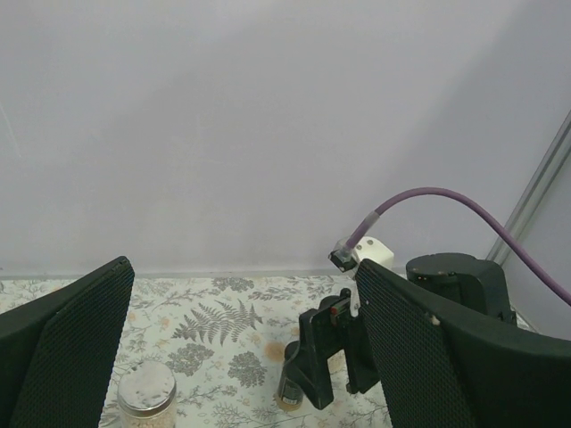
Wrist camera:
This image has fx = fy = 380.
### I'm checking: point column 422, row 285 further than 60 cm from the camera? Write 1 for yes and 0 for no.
0

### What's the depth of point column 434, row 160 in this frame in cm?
about 74.6 cm

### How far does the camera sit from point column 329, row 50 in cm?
about 58.7 cm

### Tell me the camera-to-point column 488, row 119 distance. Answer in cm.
about 72.2 cm

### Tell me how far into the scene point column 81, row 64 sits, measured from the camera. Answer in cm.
about 51.3 cm

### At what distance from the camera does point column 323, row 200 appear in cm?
about 73.5 cm

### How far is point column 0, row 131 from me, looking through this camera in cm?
about 53.1 cm

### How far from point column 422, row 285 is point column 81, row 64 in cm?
about 51.6 cm

